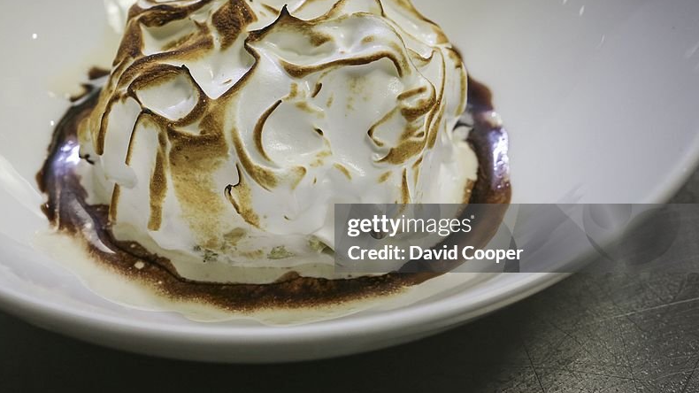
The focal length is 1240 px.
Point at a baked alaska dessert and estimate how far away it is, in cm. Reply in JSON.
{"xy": [268, 133], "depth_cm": 28.1}
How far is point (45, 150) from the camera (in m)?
0.33
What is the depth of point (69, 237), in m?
0.30
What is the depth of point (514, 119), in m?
0.32
